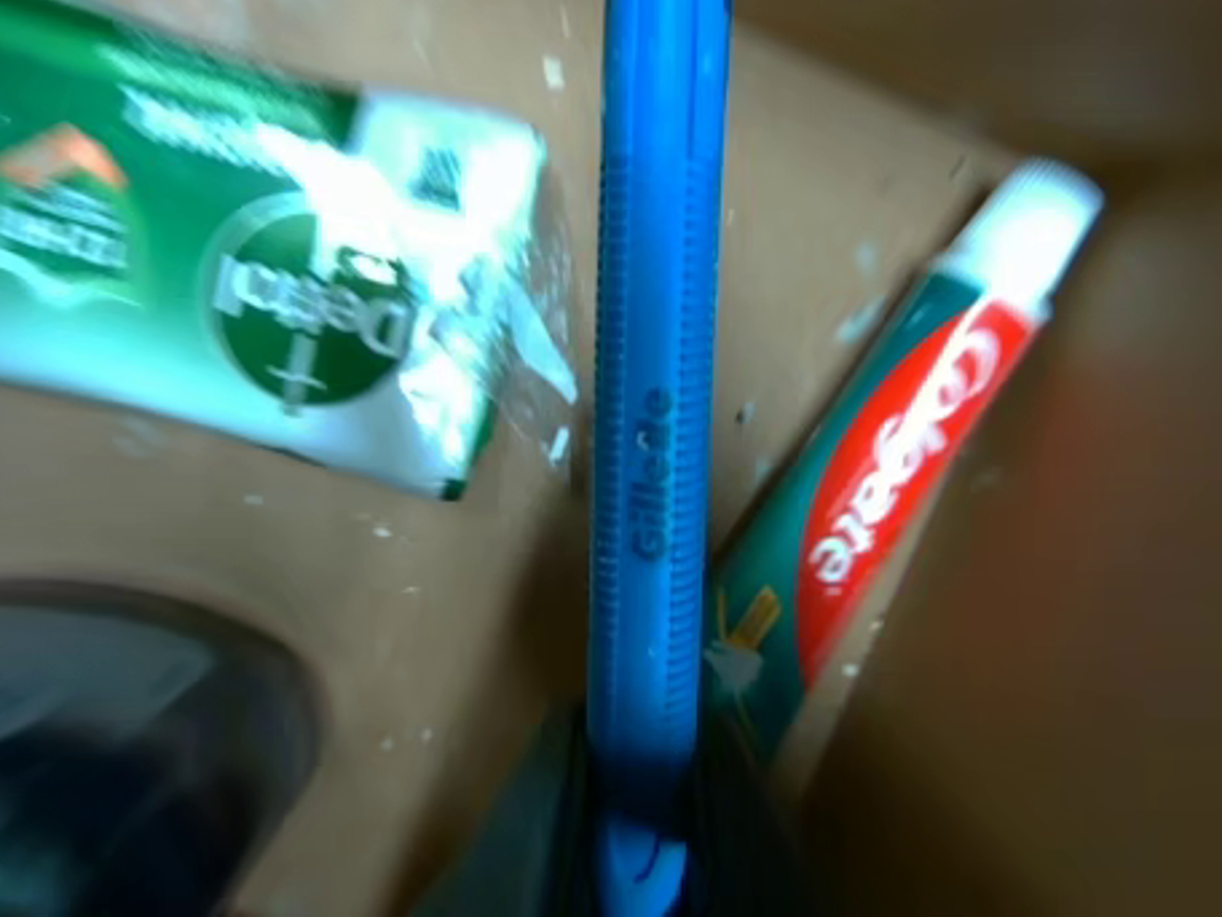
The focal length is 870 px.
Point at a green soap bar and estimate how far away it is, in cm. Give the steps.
Pixel: (183, 234)
Opposite edges: (125, 402), (213, 54)
Apparent span = sqrt((213 - 125)**2 + (402 - 54)**2) = 359 px
True span ~ 4.9 cm
Distance = focal length * true span / apparent span = 870 * 4.9 / 359 = 11.9 cm
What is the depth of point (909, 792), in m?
0.144
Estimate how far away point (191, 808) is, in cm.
11.8
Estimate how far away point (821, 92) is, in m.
0.151
